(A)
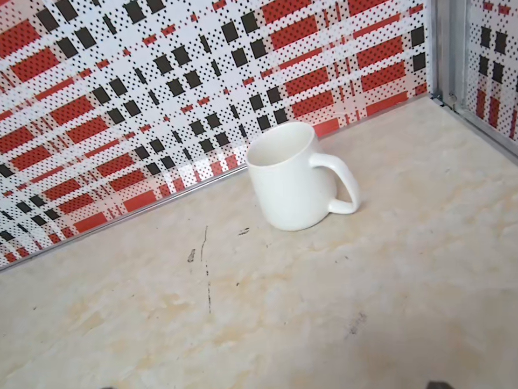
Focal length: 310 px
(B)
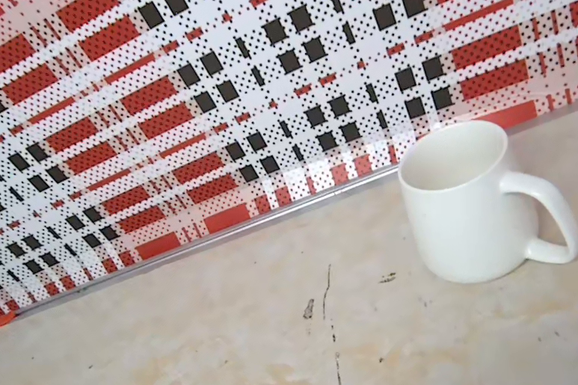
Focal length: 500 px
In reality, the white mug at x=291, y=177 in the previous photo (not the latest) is 0.097 meters wide.
